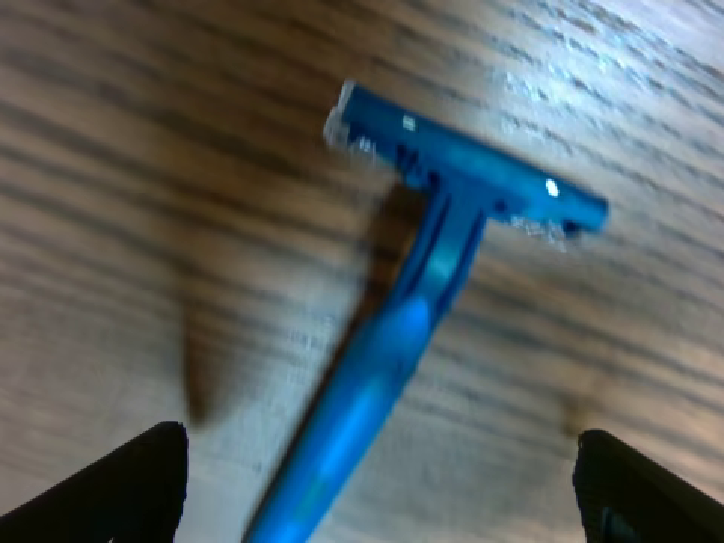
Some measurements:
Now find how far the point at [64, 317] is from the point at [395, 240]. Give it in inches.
2.6in
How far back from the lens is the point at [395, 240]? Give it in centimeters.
8.4cm
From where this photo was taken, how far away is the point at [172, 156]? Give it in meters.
0.081m
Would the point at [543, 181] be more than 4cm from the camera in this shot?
yep
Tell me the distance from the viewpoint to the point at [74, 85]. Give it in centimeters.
7.7cm
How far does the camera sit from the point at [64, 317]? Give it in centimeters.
9.5cm
